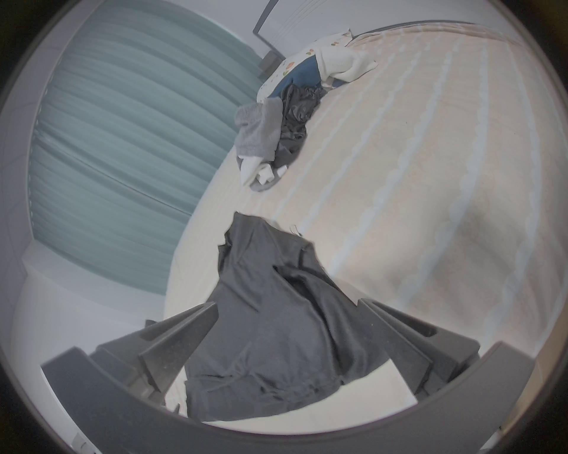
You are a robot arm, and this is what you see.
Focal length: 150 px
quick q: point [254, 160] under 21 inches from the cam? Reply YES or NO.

YES

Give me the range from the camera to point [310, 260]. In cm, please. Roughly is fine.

19 centimeters, roughly.

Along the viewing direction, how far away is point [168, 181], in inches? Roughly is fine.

50 inches, roughly.

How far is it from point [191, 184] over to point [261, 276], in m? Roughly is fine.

approx 1.54 meters

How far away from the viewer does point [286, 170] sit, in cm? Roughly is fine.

It's 32 centimeters away.

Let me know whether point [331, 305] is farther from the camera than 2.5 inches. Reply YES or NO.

YES

